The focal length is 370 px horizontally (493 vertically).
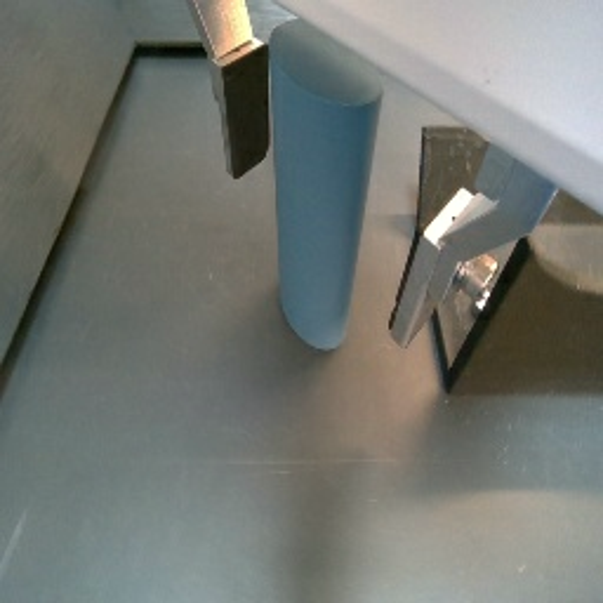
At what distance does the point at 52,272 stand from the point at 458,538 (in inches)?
8.77

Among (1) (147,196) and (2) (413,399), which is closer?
(2) (413,399)

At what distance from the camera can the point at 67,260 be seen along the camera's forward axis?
0.21 meters

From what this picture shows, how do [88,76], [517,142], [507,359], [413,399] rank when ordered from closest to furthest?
[517,142] < [507,359] < [413,399] < [88,76]

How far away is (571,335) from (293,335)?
0.12 m

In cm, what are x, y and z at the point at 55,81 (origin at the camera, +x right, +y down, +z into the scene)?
(-15.1, -10.6, 23.1)

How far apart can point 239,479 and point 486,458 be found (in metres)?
0.11

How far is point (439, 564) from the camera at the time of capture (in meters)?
0.14

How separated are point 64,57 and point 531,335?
293 mm

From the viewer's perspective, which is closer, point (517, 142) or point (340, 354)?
point (517, 142)

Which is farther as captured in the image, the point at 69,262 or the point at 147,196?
the point at 147,196

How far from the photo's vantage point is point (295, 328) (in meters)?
0.18

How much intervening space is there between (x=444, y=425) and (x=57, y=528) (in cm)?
16.5

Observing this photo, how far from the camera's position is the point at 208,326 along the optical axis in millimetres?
188

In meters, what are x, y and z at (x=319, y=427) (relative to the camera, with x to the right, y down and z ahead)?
(0.011, 0.041, 0.164)

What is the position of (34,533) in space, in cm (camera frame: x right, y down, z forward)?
(-10.3, 6.8, 14.5)

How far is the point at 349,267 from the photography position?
150 millimetres

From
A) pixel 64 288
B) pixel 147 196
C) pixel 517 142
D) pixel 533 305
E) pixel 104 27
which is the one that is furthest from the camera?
pixel 104 27

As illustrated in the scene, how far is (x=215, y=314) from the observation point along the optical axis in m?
0.19

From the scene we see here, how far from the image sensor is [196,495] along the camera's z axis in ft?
0.50

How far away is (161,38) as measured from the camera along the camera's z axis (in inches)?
11.67

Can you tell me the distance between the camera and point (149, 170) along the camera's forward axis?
240mm

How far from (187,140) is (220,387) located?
0.479 feet
